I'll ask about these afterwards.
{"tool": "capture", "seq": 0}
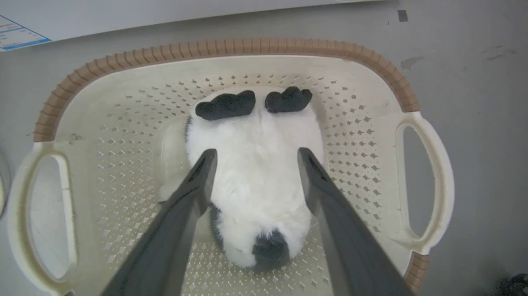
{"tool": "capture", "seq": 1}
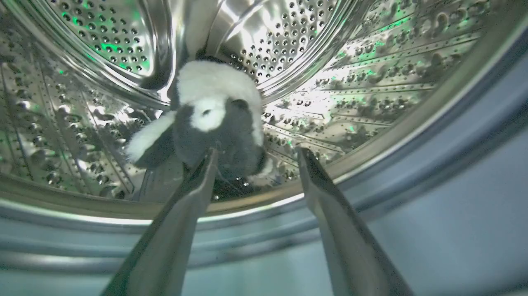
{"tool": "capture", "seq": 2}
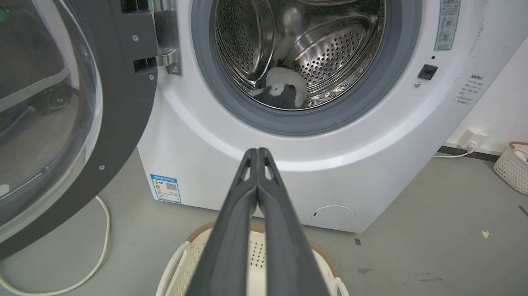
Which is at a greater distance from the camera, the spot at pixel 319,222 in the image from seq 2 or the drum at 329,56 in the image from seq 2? the drum at 329,56 in the image from seq 2
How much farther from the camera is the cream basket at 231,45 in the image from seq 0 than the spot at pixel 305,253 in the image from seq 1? 2.3 cm
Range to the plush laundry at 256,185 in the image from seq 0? approx. 17.9 cm
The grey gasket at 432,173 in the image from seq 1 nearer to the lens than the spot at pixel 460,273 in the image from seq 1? no
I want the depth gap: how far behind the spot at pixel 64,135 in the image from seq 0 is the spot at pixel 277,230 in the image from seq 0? approx. 4.6 cm
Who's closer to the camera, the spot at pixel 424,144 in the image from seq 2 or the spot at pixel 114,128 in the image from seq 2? the spot at pixel 114,128 in the image from seq 2
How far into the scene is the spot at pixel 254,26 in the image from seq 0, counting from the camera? approx. 29.9 cm
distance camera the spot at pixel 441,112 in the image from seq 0 approx. 32.4 cm
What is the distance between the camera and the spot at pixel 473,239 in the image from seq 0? approx. 32.6 cm
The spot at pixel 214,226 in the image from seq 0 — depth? approx. 22.6 cm
